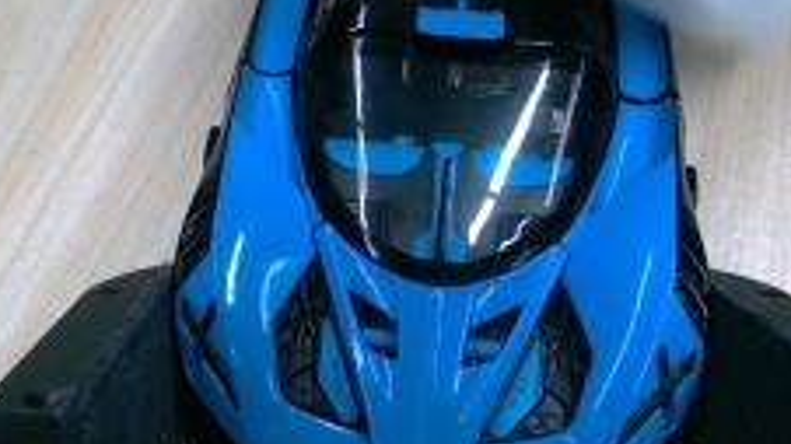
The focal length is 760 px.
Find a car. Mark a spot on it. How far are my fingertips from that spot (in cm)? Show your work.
Where the fingertips would meet: pixel (425, 316), depth ≈ 11.4 cm
Car: pixel (439, 256), depth ≈ 8.4 cm
Ahead = object depth - fingertip depth = 8.4 - 11.4 = -3.0 cm
Right of the fingertips ≈ -0.1 cm
Down from the fingertips ≈ -0.8 cm
Distance = √(ahead² + right² + down²) = √((-3.0)² + (-0.1)² + (-0.8)²) = 3.1 cm
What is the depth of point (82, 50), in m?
0.144
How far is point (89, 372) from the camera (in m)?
0.067
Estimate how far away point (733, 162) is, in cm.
12.9
